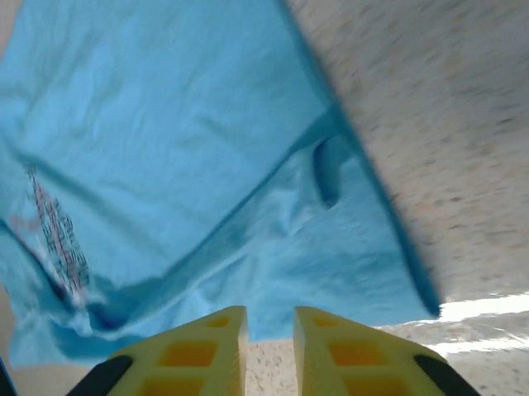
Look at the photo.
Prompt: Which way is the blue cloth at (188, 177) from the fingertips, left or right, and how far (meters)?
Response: 0.053 meters left.

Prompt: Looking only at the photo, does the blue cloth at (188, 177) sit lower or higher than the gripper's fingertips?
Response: Higher.

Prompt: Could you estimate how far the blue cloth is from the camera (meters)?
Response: 0.214 meters.

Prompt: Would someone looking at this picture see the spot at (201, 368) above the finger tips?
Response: No.

